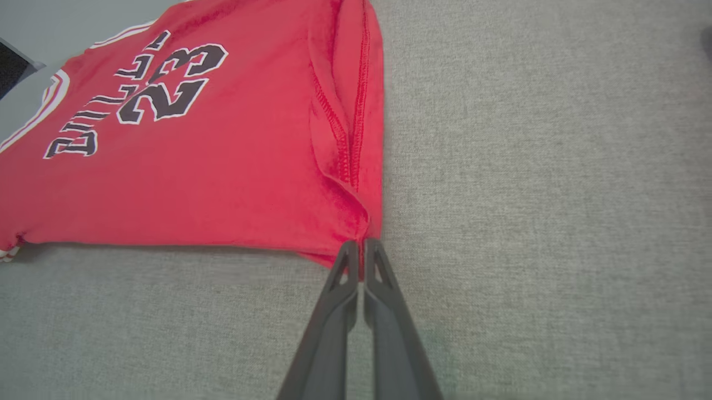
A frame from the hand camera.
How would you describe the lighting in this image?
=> The lighting is soft and fairly even, with only faint shadows.
Work out how far the surface at [298, 262] is from the camera's viewpoint. No need to be exact.
=> 14 centimetres
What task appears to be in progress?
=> Folding or handling a garment.
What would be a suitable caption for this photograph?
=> A gripper holds the edge of a red number 23 jersey on a grey fabric surface.
